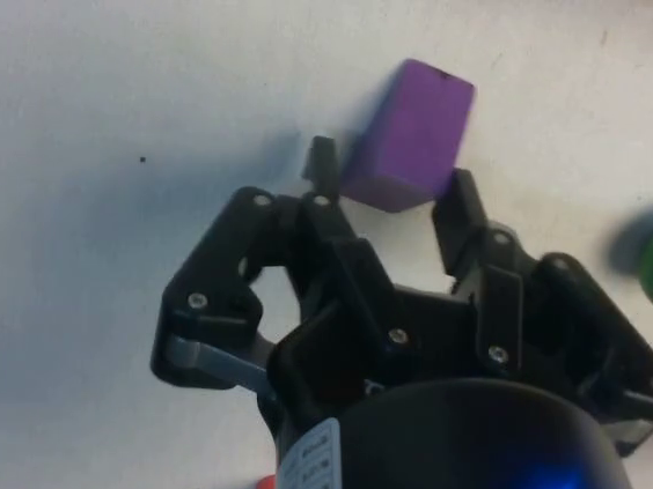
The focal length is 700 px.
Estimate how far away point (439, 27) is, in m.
0.23
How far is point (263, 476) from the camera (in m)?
0.40
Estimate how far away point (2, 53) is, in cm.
22.7
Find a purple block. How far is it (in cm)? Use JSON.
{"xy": [402, 164], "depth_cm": 22.8}
